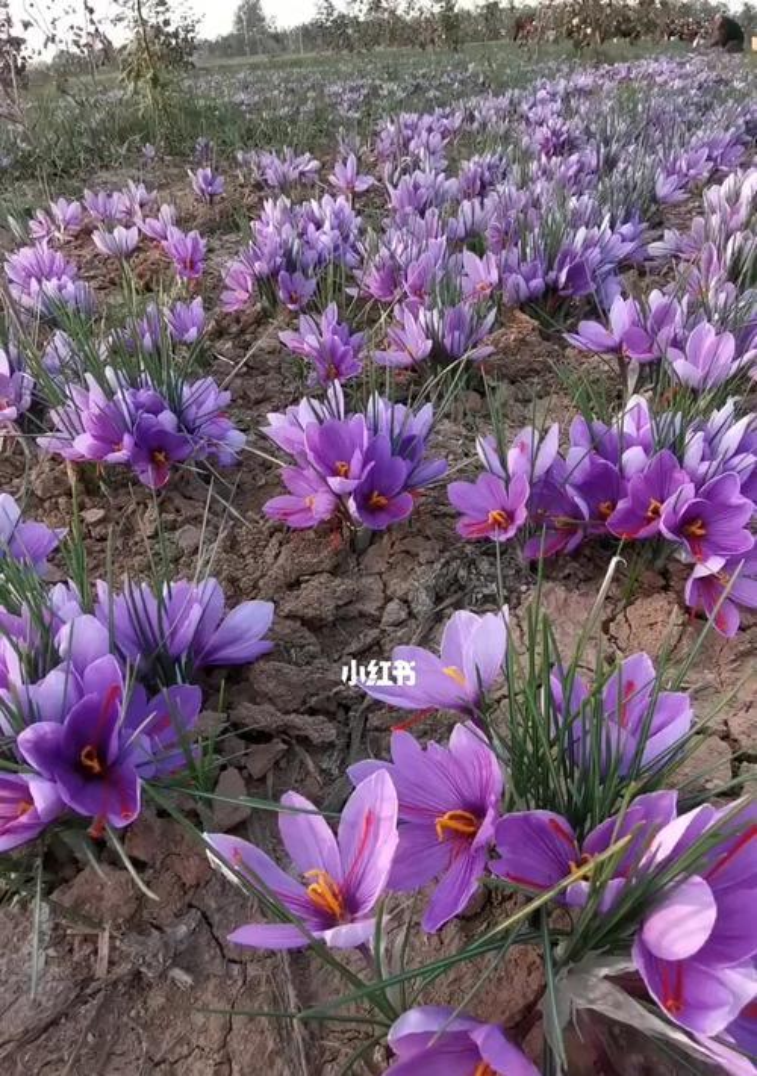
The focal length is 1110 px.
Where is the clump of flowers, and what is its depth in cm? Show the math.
Position in the image: (143, 427)
Edge pixels: (52, 422), (242, 435)
Size in pixels = √((242 − 52)² + (435 − 422)²) = 190 px
Actual size ≈ 13.5 cm
Distance from the camera = focal length × actual size / size in pixels = 1110 × 13.5 / 190 = 78.9 cm
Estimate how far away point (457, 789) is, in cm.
50.1
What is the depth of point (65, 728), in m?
0.511
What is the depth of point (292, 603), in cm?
73.6
